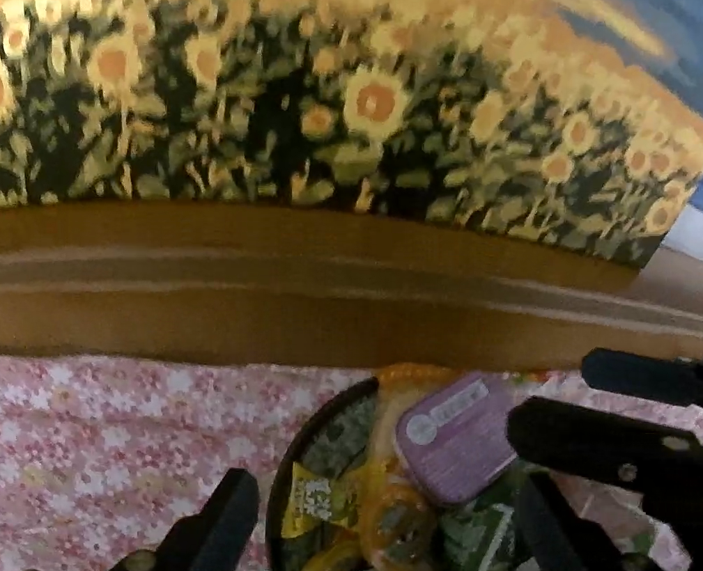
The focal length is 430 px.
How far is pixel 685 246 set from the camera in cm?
33.8

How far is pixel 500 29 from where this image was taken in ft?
0.52

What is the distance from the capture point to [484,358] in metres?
0.24

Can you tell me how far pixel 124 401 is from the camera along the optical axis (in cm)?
18.3

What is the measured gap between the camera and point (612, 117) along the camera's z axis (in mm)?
187

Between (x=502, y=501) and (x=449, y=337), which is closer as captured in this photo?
(x=502, y=501)

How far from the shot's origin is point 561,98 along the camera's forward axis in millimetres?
181

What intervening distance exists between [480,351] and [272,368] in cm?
11.5

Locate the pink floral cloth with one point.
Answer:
(19, 445)

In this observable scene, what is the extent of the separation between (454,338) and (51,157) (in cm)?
22.7

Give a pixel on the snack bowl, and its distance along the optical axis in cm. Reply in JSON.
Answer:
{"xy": [280, 480], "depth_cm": 17.3}

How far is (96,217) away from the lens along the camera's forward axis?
0.582 ft

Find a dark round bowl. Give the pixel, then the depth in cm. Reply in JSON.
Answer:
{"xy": [274, 516], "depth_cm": 16.3}

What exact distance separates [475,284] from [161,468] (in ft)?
0.59

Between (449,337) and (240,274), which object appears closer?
(240,274)

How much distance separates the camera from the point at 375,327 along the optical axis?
0.679ft

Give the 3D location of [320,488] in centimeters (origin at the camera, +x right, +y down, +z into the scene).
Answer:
(-1.4, 8.2, 16.1)

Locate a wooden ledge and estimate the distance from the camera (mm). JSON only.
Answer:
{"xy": [194, 300], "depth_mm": 178}

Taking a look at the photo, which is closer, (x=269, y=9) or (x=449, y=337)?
(x=269, y=9)

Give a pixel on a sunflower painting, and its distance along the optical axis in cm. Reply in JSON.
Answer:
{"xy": [265, 111], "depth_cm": 17.3}

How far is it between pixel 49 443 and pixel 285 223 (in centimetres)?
16.0

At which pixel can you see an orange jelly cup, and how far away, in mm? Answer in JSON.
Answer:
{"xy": [396, 530], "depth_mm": 145}

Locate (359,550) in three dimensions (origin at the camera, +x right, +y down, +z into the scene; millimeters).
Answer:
(2, 103, 145)
